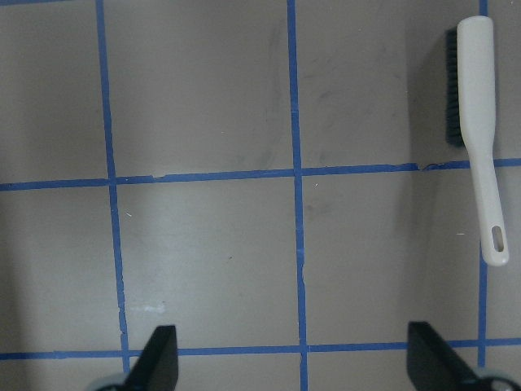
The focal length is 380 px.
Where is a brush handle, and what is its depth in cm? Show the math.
Pixel: (494, 248)
Opposite edges: (481, 154), (497, 266)
Apparent span = sqrt((497 - 481)**2 + (266 - 154)**2) = 113 px
True span ~ 12.5 cm
Depth = focal length * true span / apparent span = 380 * 12.5 / 113 = 42.0 cm
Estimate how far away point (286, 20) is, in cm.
47.0
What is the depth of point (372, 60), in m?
0.47
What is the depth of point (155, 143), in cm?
48.9
